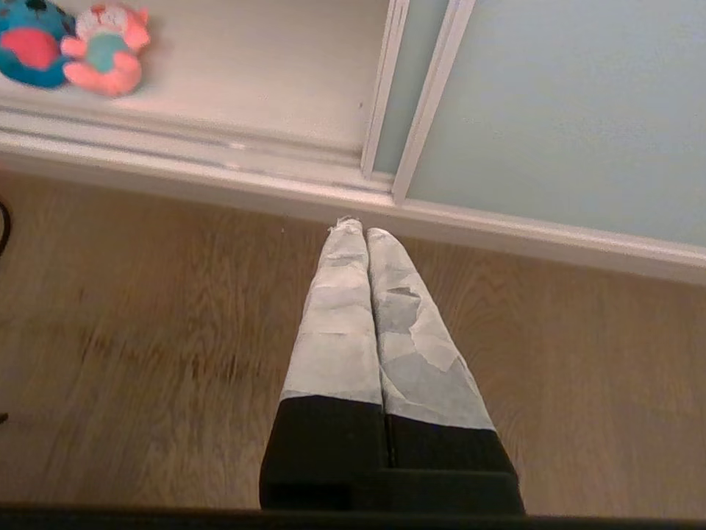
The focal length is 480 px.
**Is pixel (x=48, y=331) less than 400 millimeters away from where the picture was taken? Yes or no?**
No

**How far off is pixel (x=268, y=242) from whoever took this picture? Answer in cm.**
75.2 centimeters

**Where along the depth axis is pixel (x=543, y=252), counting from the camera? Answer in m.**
0.787 meters

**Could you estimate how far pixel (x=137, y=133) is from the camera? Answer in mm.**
727 millimeters

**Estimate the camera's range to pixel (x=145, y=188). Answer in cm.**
75.4 centimeters

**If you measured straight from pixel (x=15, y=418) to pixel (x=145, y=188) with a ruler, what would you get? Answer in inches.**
15.1 inches

